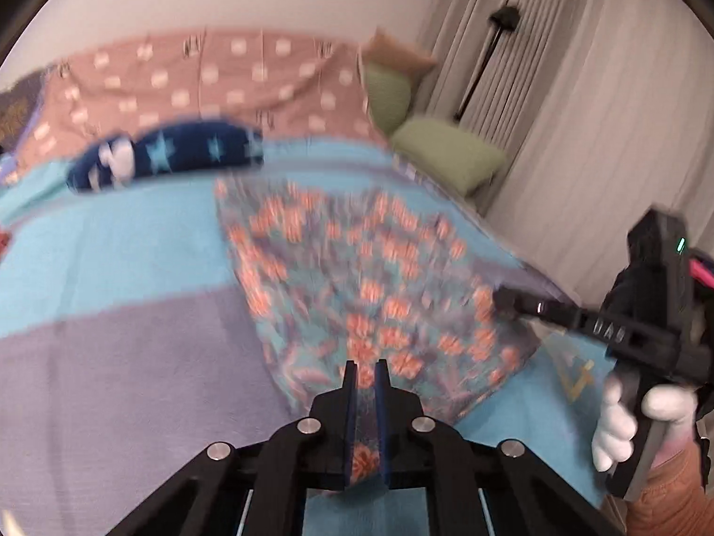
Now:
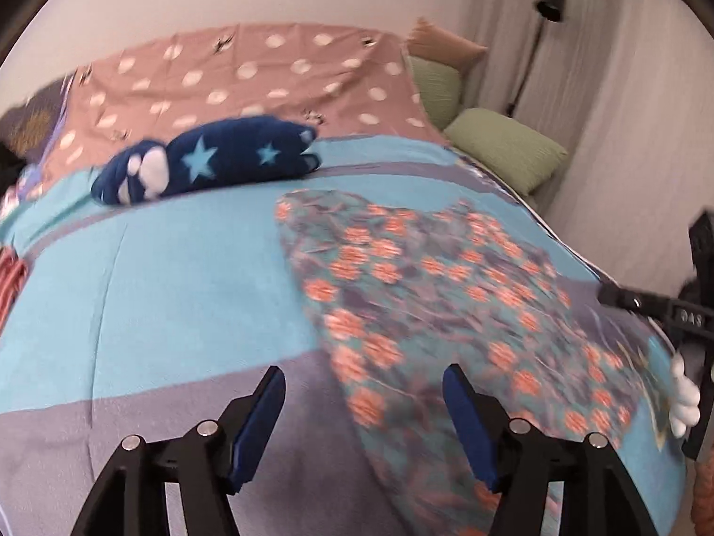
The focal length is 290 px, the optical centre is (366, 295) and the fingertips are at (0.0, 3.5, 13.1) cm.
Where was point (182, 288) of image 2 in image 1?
[139, 246]
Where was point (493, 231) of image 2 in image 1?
[394, 209]
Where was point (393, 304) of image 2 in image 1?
[293, 251]
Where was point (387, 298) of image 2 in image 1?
[289, 247]
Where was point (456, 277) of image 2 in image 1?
[351, 238]
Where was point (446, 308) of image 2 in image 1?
[335, 258]
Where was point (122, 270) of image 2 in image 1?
[91, 237]
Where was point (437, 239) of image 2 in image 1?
[339, 213]
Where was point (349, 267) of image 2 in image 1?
[264, 228]
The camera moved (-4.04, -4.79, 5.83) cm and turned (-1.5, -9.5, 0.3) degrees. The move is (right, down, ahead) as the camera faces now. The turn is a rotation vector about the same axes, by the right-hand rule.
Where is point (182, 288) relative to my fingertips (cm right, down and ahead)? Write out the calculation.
Same point in image 1: (139, 246)
Lens distortion: too large to triangulate
Depth ≈ 18.5 cm
Right of the camera ≈ -13.7 cm
Down from the camera ≈ -0.5 cm
From the fingertips = (right, down, depth) - fingertips = (-13.7, -0.5, 18.5) - (0.0, 3.5, 13.1) = (-13.7, -4.0, 5.4) cm
Between the fingers? no
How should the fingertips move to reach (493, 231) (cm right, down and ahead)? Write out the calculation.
Same point in image 1: (394, 209)
Lens distortion: too large to triangulate
Depth ≈ 27.2 cm
Right of the camera ≈ 13.0 cm
Down from the camera ≈ -6.5 cm
From the fingertips = (right, down, depth) - fingertips = (13.0, -6.5, 27.2) - (0.0, 3.5, 13.1) = (13.0, -10.0, 14.1) cm
Between the fingers? no
